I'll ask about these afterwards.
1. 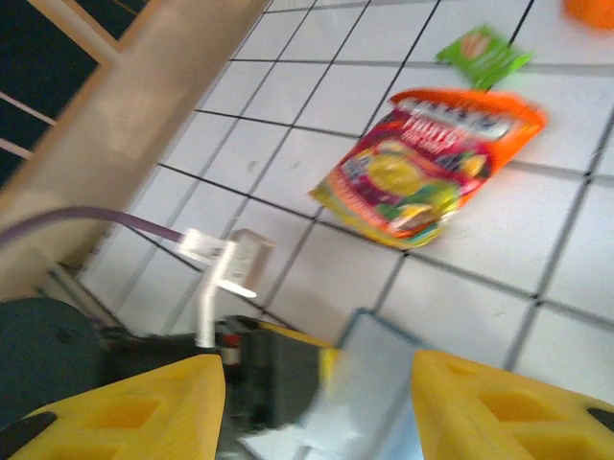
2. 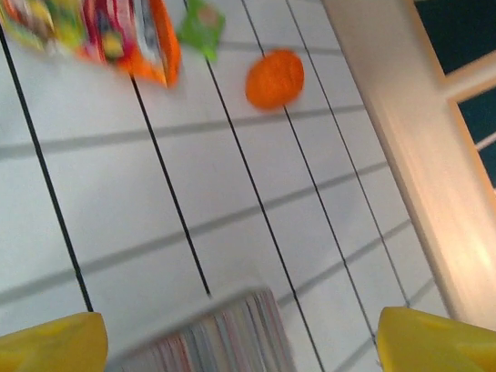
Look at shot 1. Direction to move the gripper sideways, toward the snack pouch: right.
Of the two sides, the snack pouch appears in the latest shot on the left.
